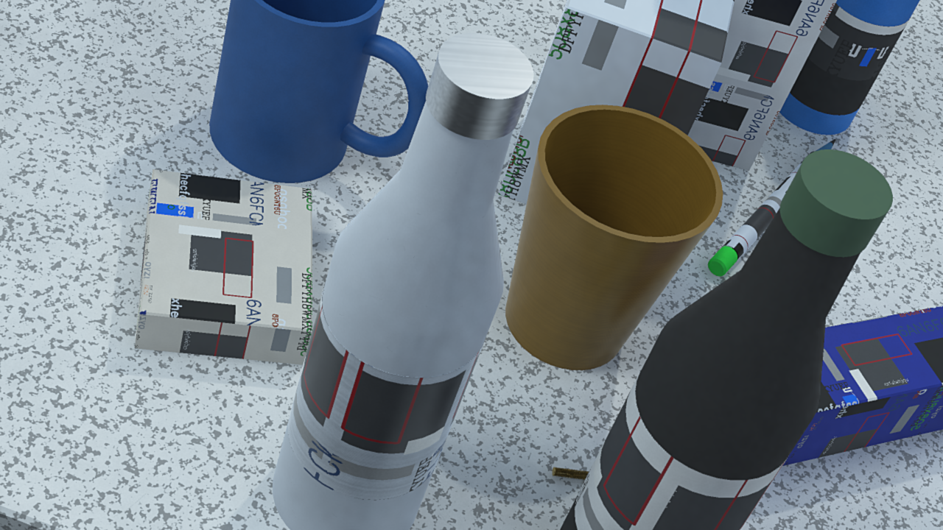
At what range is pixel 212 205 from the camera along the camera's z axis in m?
0.710

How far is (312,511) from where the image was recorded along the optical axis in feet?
2.029

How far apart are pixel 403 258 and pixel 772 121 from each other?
1.174ft

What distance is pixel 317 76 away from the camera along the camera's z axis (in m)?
0.717

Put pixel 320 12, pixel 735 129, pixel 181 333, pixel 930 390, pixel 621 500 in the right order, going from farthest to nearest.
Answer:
pixel 735 129 > pixel 320 12 > pixel 930 390 > pixel 181 333 > pixel 621 500

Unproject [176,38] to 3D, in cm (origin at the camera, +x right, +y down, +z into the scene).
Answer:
(-14.9, -11.4, 81.4)

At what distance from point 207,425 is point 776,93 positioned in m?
0.340

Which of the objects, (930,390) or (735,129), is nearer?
(930,390)

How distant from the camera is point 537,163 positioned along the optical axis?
670 mm

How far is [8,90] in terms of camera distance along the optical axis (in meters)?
0.761

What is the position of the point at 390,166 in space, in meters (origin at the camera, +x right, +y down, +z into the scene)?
(-0.039, -0.048, 0.789)

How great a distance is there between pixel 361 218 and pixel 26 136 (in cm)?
26.7

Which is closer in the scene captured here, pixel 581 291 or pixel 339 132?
pixel 581 291

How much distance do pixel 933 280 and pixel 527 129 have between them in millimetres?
234

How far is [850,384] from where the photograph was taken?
0.706 meters

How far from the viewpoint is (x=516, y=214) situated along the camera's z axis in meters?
0.788

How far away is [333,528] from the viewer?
62.1cm

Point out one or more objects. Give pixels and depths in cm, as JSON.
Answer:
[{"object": "pen", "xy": [752, 227], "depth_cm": 80.9}, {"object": "cup", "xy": [589, 261], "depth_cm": 66.6}]
